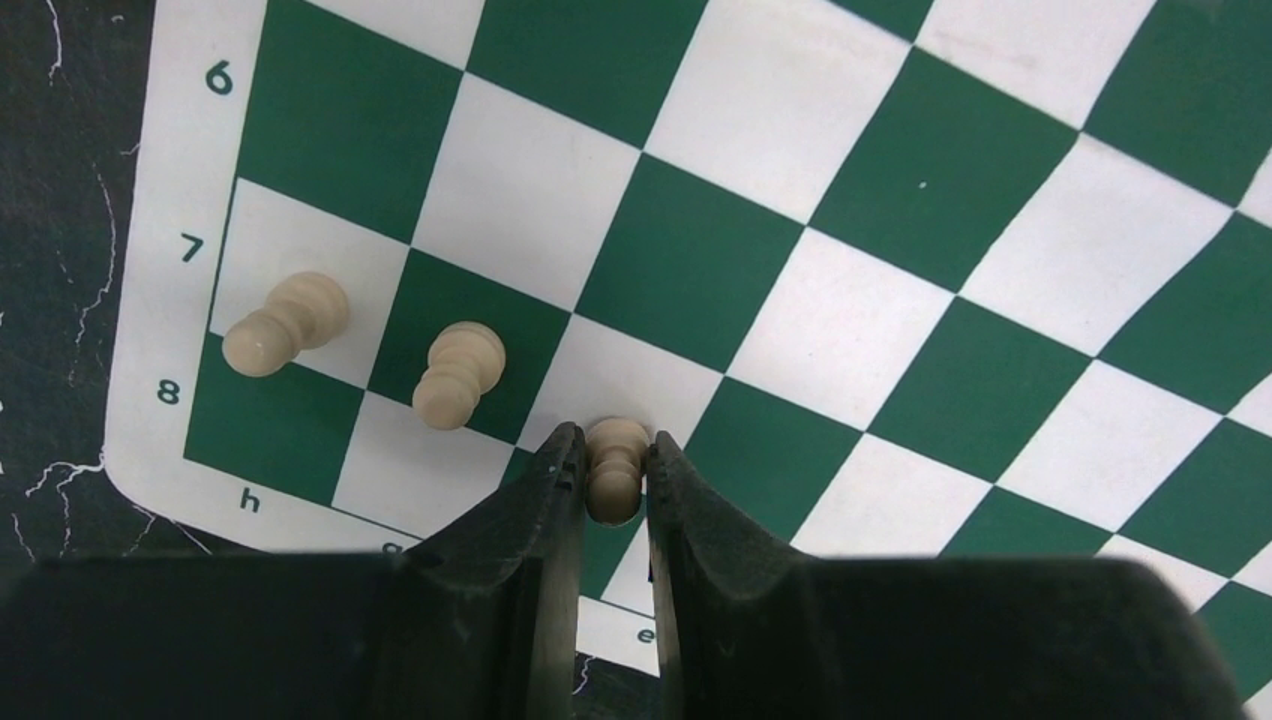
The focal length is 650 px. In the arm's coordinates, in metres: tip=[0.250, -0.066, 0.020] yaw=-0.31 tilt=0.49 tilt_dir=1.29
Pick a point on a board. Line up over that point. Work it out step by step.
Board: at (854, 236)
Where the gripper would land: (614, 443)
Offset right in the image ≈ 0.050 m
Offset up in the image ≈ 0.047 m
Image right, in the arm's axes = (cos(yaw), sin(yaw)) = (cos(-0.31), sin(-0.31)) = (0.952, -0.305)
Image up, in the arm's axes = (-sin(yaw), cos(yaw)) = (0.305, 0.952)
Move = offset right × image right + offset up × image up = 0.050 × (0.952, -0.305) + 0.047 × (0.305, 0.952) = (0.062, 0.029) m
New position = tip + move = (0.250, -0.066) + (0.062, 0.029) = (0.312, -0.037) m
Length of the move = √(0.062² + 0.029²) = 0.068 m
Lined up to begin with (within 0.02 m)? 0.068 ≥ 0.02, so no
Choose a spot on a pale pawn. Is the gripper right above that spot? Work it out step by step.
Pale pawn: at (302, 318)
Where the gripper would land: (614, 443)
Offset right in the image ≈ -0.063 m
Offset up in the image ≈ 0.032 m
Image right, in the arm's axes = (cos(yaw), sin(yaw)) = (cos(-0.31), sin(-0.31)) = (0.952, -0.305)
Image up, in the arm's axes = (-sin(yaw), cos(yaw)) = (0.305, 0.952)
Move = offset right × image right + offset up × image up = -0.063 × (0.952, -0.305) + 0.032 × (0.305, 0.952) = (-0.050, 0.050) m
New position = tip + move = (0.250, -0.066) + (-0.050, 0.050) = (0.200, -0.016) m
Length of the move = √((-0.050)² + 0.050²) = 0.071 m
Lined up (within 0.02 m)? 0.071 ≥ 0.02, so no
